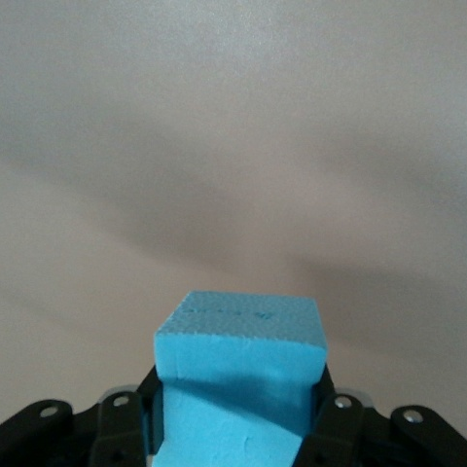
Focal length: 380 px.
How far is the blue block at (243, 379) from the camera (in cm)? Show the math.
Real span ≈ 5.2 cm
Edges: (160, 379), (317, 380)
Span in the image = √((317 − 160)² + (380 − 379)²) = 157 px
Depth = focal length × real span ÷ span in the image = 380 × 5.2 ÷ 157 = 12.6 cm
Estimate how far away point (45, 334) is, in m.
0.357
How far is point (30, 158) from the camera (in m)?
0.290
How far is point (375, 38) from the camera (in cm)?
22.5
